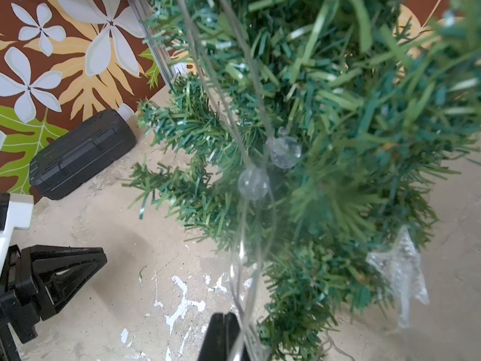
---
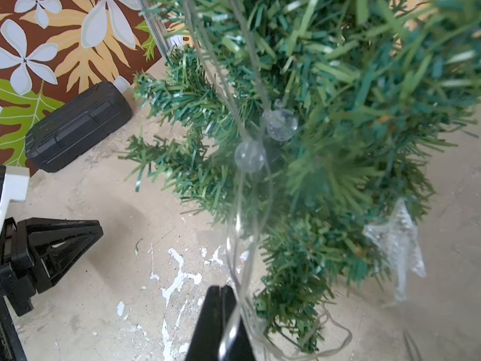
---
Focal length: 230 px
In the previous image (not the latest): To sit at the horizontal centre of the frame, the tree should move left.
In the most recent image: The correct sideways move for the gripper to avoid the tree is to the left.
